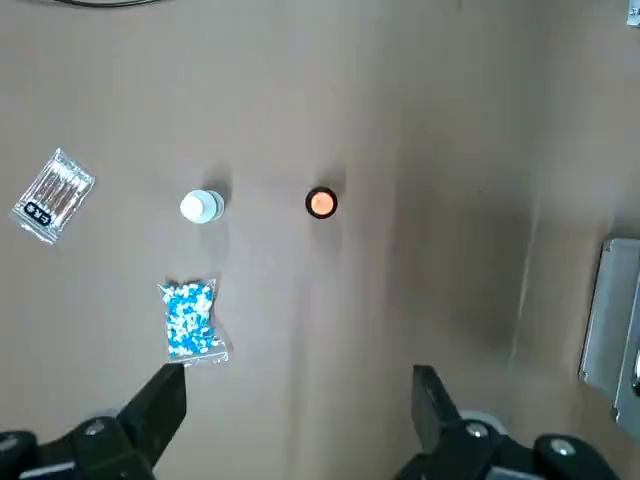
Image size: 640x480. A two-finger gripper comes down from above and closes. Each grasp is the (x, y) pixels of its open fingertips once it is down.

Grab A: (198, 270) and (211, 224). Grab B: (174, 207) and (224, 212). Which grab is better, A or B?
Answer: B

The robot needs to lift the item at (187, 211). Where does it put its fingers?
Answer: [[193, 230], [208, 184]]

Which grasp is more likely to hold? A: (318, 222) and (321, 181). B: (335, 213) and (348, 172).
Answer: A

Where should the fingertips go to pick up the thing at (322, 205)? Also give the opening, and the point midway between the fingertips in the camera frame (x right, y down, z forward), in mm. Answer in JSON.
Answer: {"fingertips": [[315, 221], [327, 181]], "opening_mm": 58, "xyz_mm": [0, -60, 534]}

